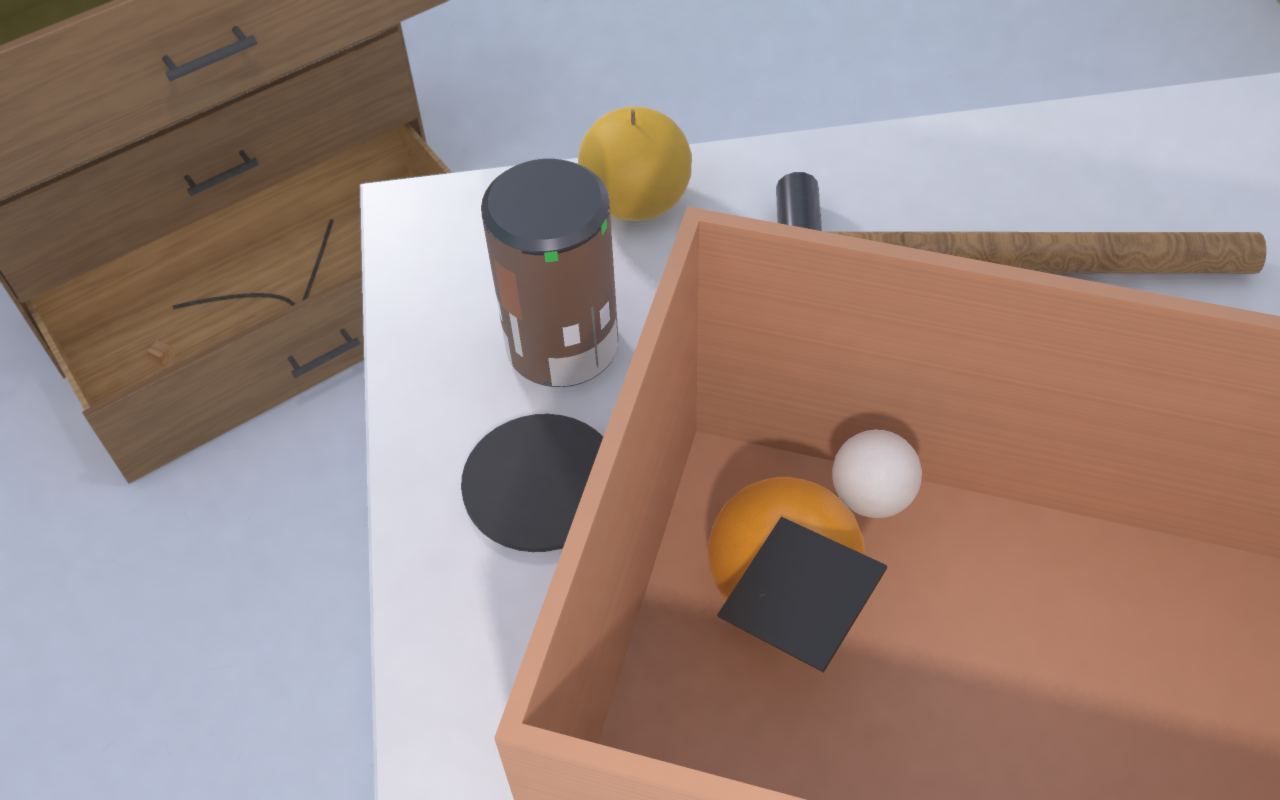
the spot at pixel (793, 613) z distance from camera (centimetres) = 56.2
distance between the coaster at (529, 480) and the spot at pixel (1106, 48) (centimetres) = 191.9
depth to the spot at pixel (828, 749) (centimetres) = 60.5
